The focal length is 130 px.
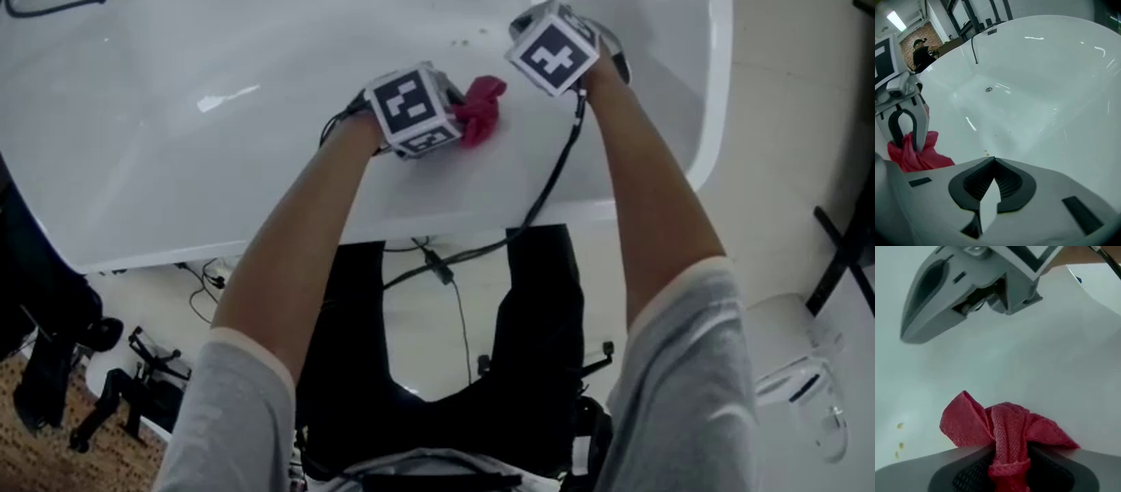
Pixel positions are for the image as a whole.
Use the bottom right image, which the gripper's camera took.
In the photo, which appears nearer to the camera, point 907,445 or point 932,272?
point 932,272

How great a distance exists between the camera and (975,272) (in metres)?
0.077

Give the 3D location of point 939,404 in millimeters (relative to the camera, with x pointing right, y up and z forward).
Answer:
(-107, -62, 214)

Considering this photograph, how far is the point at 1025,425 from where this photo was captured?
0.296 ft

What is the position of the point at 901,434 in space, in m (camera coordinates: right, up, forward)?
(-0.208, -0.134, 0.211)

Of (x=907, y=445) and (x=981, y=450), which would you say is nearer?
(x=981, y=450)

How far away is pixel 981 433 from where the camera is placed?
94mm

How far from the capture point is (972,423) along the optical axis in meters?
0.100

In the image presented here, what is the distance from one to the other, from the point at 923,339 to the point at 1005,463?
0.132m

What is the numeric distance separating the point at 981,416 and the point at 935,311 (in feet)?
0.312

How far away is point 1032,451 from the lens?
7.7 cm

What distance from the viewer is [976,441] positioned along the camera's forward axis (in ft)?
0.303

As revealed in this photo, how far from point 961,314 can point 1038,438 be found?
12.3 cm

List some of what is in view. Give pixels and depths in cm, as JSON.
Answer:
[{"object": "bunched red cloth", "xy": [1007, 429], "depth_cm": 8.8}]

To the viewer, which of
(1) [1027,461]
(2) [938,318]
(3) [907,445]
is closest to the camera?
(1) [1027,461]

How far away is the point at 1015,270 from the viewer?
8.0cm

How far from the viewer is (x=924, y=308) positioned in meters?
0.098
